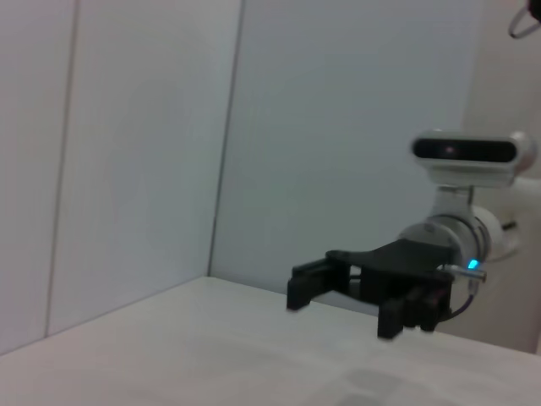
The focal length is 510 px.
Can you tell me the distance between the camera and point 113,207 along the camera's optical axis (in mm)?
652

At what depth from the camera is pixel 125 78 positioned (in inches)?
24.91

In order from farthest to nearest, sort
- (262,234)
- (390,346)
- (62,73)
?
(262,234), (390,346), (62,73)

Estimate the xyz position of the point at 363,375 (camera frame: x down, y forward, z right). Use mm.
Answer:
(201, 609, 115)

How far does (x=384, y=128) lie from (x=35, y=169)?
52.5 centimetres

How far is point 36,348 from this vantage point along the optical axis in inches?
22.19

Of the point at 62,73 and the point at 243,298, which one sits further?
the point at 243,298

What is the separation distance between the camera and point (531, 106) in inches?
65.48

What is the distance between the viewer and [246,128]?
896 mm

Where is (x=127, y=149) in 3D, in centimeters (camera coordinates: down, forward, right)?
(-7.1, 65.8, -17.5)

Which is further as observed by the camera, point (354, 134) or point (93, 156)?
point (354, 134)

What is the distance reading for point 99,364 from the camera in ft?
1.81

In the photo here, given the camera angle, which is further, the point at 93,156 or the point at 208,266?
the point at 208,266

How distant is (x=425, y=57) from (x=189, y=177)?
410mm

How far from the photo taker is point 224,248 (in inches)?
36.42

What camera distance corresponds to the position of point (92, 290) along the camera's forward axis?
0.64m

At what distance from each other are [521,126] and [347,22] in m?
1.09

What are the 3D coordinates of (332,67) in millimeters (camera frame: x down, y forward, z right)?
(-225, 843, 111)

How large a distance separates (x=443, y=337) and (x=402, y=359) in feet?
0.45

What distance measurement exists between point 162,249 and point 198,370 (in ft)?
0.82

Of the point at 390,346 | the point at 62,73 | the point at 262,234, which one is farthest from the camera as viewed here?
the point at 262,234

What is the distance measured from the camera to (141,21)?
2.116ft

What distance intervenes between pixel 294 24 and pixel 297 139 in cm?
18.7
